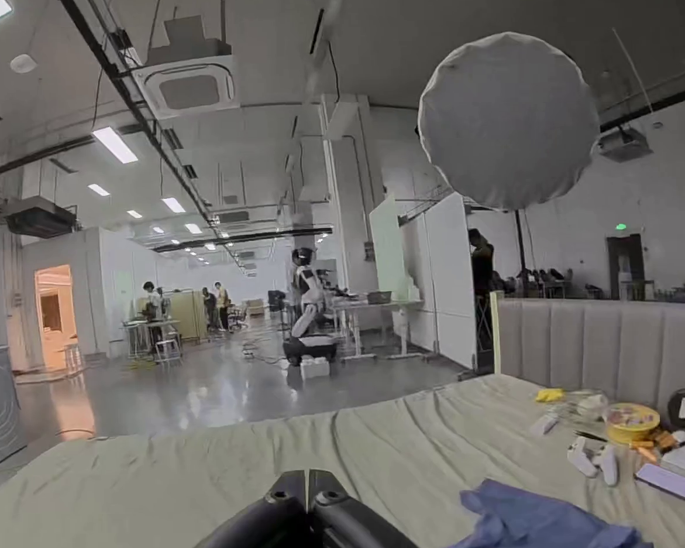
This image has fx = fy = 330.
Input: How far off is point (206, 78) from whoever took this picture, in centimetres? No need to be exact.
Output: about 288 centimeters
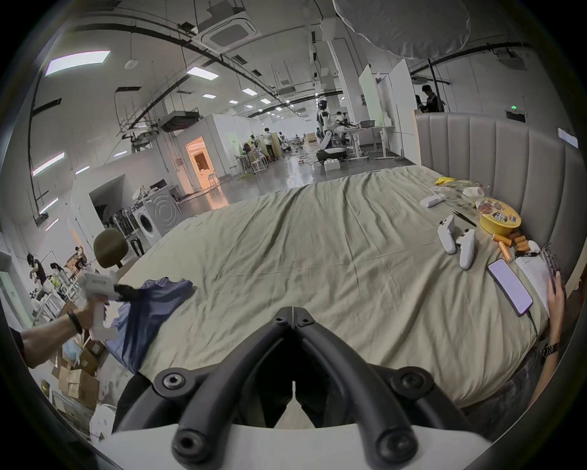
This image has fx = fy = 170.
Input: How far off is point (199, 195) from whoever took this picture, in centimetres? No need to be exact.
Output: about 572 centimeters
